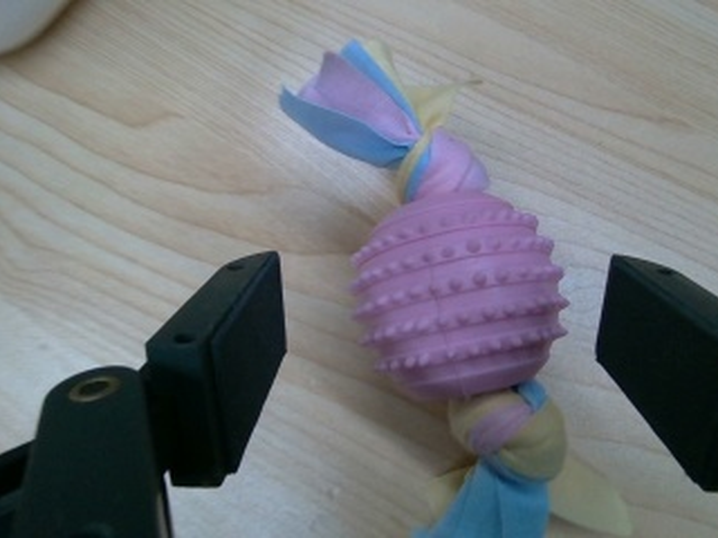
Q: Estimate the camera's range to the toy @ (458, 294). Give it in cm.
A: 10.5cm
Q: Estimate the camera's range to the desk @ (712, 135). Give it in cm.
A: 16.8cm
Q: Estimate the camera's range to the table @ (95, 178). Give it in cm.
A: 18.0cm
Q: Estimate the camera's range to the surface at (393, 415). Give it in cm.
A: 15.2cm
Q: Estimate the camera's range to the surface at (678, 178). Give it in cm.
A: 16.5cm
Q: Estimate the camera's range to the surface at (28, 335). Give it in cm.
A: 16.8cm
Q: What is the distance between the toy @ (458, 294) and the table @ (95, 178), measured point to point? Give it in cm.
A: 14.2cm
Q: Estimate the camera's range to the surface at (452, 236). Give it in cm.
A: 11.1cm
